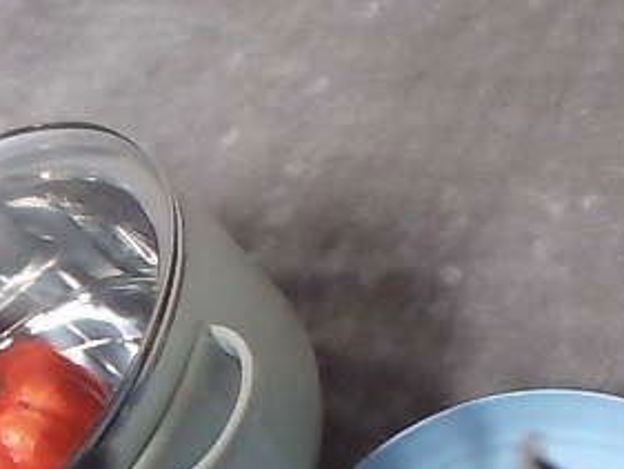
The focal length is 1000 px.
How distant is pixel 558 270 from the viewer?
17.67 inches

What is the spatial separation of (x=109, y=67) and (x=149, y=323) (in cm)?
46.6

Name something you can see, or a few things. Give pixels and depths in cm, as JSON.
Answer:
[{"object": "pumpkin", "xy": [7, 423], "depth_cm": 39.8}]

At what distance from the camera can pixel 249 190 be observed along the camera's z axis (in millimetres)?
592

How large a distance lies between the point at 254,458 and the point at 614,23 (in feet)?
1.042

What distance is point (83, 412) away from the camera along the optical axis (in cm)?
41.0

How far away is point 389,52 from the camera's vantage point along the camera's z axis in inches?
24.10

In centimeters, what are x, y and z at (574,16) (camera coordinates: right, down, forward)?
(14.3, -11.8, 55.2)

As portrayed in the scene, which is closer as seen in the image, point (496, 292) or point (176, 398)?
point (176, 398)

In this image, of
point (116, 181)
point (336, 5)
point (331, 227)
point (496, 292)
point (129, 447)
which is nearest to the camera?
point (129, 447)

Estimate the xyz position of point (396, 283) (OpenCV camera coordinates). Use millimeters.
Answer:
(41, 24, 490)

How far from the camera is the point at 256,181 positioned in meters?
0.593

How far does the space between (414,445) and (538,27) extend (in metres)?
0.270

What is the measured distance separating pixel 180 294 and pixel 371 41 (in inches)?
12.63

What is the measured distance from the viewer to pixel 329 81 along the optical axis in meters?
0.623

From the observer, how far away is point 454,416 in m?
0.396

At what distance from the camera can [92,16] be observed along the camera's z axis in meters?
0.841

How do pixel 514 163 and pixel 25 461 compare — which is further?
pixel 514 163
